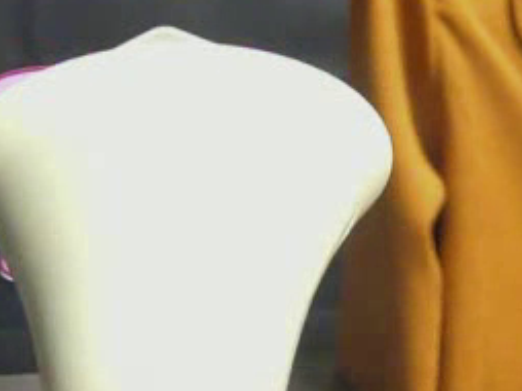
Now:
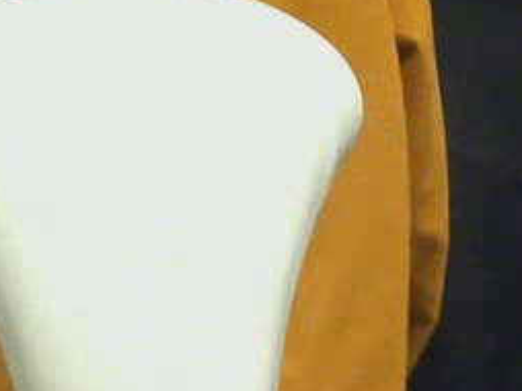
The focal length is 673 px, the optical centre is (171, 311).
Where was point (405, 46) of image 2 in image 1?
out of view
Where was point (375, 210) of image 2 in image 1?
out of view
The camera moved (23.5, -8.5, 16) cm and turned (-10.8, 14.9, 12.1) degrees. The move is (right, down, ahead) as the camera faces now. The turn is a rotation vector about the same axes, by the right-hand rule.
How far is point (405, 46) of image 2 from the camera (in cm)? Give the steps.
In image 1: out of view, so can't triangulate
Estimated depth ≈ 35.1 cm
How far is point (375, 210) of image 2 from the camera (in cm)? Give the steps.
In image 1: out of view, so can't triangulate
Estimated depth ≈ 38.0 cm
